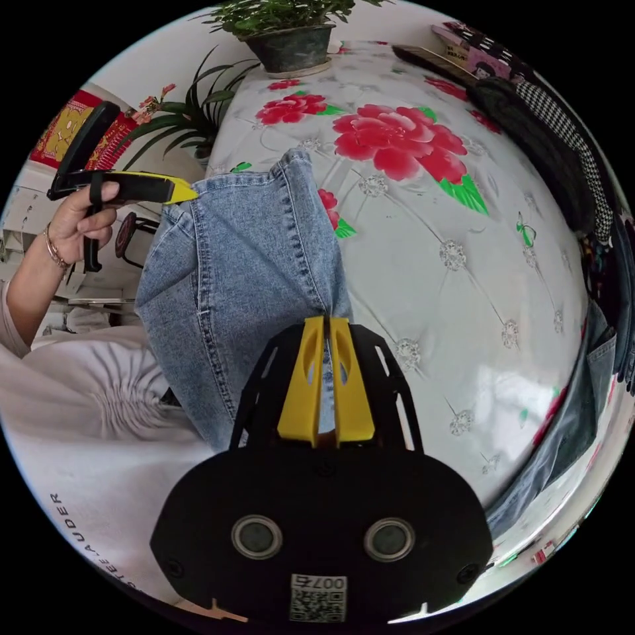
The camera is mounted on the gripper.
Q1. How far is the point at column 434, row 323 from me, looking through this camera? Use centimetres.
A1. Around 19.2 centimetres

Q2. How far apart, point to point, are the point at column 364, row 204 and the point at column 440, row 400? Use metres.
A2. Around 0.263 metres

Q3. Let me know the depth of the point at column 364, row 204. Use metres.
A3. Around 0.202 metres

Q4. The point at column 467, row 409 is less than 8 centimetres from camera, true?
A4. No

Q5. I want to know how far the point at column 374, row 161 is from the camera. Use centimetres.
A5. Around 19.6 centimetres

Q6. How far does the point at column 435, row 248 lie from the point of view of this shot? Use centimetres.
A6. Around 18.9 centimetres

